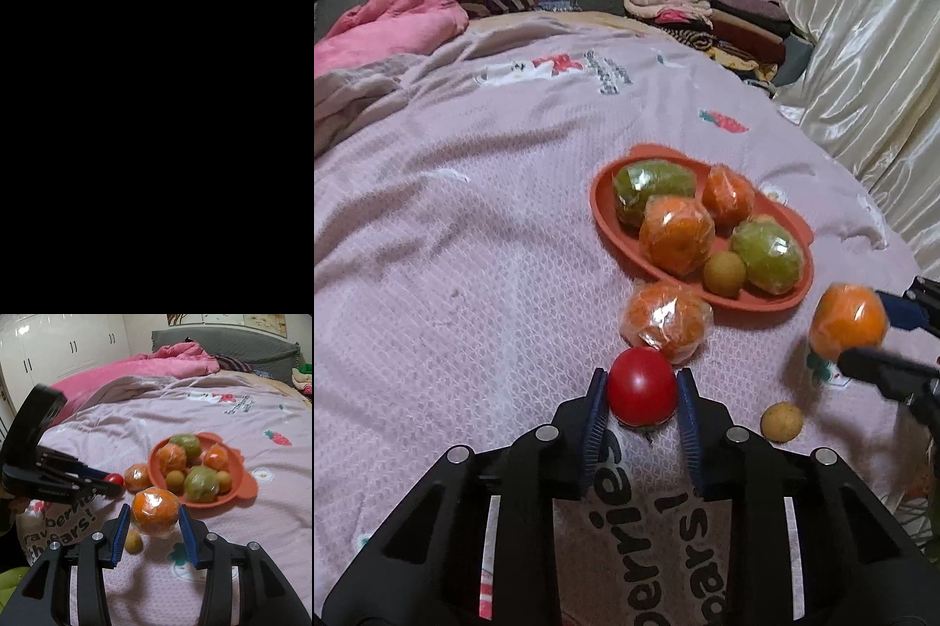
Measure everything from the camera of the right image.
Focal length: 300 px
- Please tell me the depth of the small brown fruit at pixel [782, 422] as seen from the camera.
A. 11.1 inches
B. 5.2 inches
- B. 5.2 inches
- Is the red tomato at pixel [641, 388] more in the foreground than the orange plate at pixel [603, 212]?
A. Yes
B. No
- A. Yes
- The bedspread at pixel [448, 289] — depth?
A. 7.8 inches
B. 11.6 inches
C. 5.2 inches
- C. 5.2 inches
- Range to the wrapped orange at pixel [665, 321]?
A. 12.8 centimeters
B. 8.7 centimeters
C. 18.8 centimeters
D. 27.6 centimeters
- A. 12.8 centimeters
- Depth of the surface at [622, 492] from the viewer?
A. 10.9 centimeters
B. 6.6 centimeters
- A. 10.9 centimeters
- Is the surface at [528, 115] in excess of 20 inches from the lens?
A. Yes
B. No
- B. No
